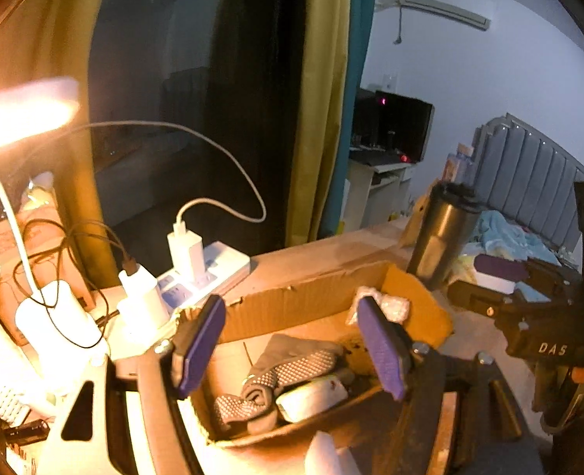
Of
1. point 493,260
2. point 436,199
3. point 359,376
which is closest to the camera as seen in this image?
point 493,260

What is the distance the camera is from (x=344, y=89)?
2.542ft

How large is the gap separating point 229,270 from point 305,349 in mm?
153

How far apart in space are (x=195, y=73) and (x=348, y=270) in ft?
2.150

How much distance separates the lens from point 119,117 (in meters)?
0.392

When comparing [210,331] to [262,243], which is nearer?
[210,331]

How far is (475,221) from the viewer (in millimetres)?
269

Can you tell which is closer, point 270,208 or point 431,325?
point 431,325

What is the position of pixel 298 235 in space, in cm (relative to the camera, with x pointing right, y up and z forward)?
(2.7, 1.0, 95.9)

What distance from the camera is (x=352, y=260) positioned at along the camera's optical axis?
40.3 centimetres

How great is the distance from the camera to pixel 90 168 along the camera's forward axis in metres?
0.240

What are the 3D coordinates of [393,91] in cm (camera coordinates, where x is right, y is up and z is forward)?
(79.3, 113.5, 148.8)

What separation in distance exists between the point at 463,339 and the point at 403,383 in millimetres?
308

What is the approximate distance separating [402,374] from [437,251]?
304 millimetres

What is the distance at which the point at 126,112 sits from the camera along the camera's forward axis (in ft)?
1.319

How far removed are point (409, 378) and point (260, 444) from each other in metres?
0.178

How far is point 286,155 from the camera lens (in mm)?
840

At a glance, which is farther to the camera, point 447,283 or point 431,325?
point 447,283

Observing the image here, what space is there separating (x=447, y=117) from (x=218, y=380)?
2103 mm

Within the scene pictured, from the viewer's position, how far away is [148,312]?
0.199 metres

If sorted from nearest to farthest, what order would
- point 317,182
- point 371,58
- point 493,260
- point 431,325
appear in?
point 493,260, point 431,325, point 317,182, point 371,58

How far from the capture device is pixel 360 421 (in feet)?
0.581

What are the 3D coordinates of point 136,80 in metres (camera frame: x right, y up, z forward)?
(-0.367, 0.376, 0.384)
